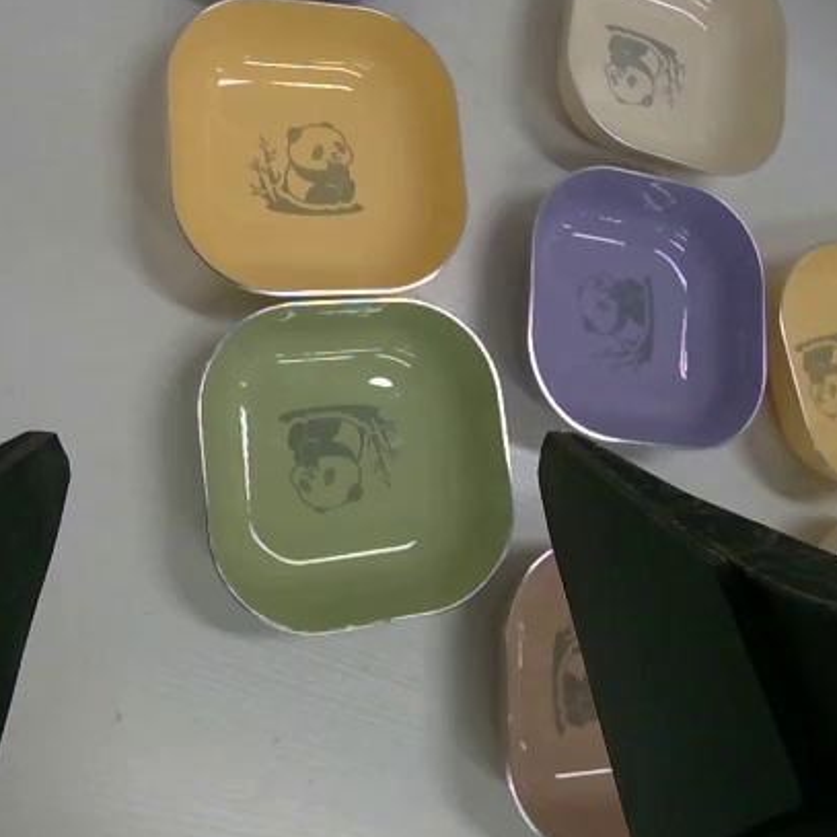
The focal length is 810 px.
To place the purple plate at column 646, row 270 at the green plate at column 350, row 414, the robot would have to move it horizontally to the left in the image.
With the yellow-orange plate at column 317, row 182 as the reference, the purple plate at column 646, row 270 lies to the right in the picture.
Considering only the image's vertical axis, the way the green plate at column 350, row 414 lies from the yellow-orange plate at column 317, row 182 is down.
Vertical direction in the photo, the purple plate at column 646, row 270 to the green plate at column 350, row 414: down.
